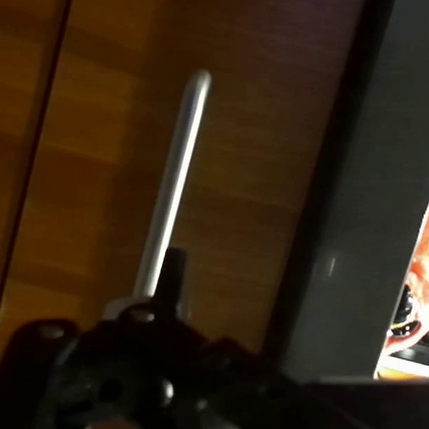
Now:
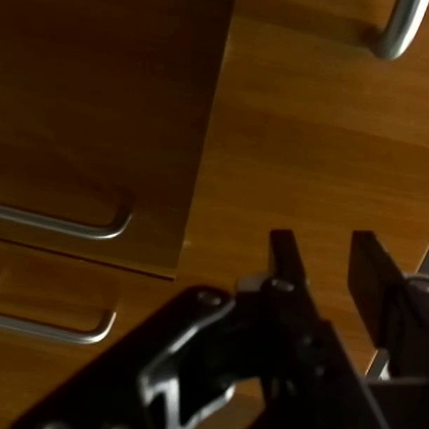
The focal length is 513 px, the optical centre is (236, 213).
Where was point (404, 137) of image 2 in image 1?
out of view
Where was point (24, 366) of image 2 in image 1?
out of view
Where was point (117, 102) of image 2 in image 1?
out of view
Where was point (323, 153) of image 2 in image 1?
out of view
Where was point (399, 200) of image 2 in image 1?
out of view
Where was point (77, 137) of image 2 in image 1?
out of view
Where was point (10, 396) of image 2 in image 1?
out of view
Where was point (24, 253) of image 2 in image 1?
out of view
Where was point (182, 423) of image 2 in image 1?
on the gripper
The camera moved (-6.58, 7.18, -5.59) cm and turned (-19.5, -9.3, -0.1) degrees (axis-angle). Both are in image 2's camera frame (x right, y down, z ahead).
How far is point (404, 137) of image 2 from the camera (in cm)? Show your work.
In image 1: out of view, so can't triangulate
Estimated depth ≈ 21.8 cm
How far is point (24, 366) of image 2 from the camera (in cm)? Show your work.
In image 1: out of view, so can't triangulate
Estimated depth ≈ 43.5 cm
